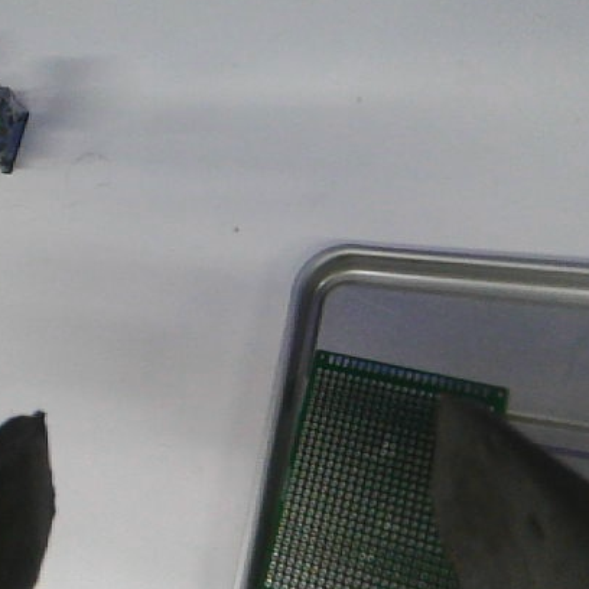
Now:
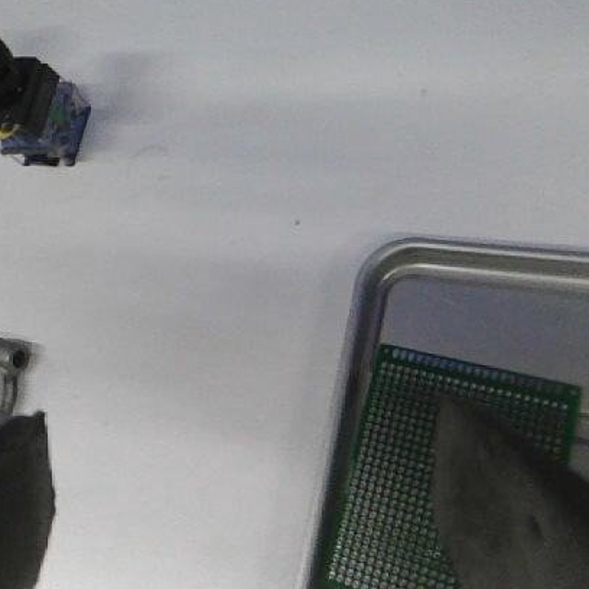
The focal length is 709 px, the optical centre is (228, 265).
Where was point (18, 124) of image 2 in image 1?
out of view
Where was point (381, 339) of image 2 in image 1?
[317, 346]
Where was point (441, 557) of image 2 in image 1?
[377, 562]
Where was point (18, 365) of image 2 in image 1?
out of view
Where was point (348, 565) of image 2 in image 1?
[285, 572]
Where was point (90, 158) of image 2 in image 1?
[28, 165]
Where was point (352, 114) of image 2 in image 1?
[289, 123]
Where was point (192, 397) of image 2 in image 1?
[131, 407]
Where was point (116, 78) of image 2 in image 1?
[53, 84]
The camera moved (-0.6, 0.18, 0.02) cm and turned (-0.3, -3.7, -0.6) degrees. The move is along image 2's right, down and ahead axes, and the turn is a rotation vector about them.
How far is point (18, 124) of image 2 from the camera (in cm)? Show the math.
Match in image 1: out of view, so can't triangulate
Depth by eye ≈ 29.4 cm
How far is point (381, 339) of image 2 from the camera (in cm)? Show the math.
Match in image 1: (317, 346)
Lens distortion: small
With the camera's turn undone = (317, 346) rotated by (0.3, 3.7, 0.6) degrees = (363, 344)
Parallax in x = 363 - 381 = -18 px
Pixels from centre = 363 - 228 = 135 px
Depth = (focal length · move right - pixels from centre · move ahead) / parallax = (709 · (-0.6) - 135 · 0.02) / (-18) = (-425.4 - 2.7) / (-18) = -428.1 / (-18) = 23.8 cm
